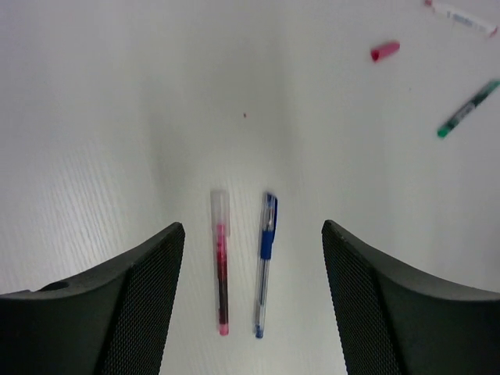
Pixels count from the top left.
Operator: Gripper's leading side when heading for the green pen near (467,108), camera view: left or right?
Robot: right
Operator: From the camera's spot, on which side of the green pen near (467,108) should I tell someone to look for the small red pen cap near (385,50), right or left?
Robot: left
Operator: In this frame rotated by 180 degrees, is the white pen near (461,16) to the right or left of the small red pen cap near (385,50)?
Robot: left
Operator: Which direction, right or left, in the camera's frame, would you tell someone to slide the white pen near (461,16) so it sits level with the gripper side to side?
Robot: left
